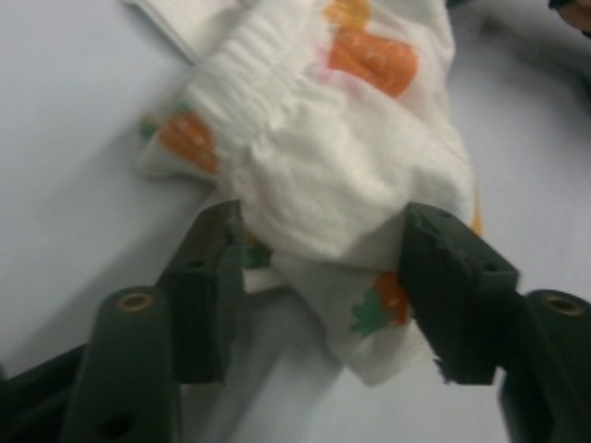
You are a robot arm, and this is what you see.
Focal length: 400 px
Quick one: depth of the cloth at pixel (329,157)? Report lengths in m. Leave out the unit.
0.100
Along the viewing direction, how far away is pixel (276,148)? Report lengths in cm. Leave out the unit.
10.2
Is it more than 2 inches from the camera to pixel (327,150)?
Yes
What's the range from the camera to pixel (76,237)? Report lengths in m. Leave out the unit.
0.111
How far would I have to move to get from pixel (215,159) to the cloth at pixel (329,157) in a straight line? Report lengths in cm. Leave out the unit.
3.0
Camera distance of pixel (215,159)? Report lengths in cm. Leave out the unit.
10.4
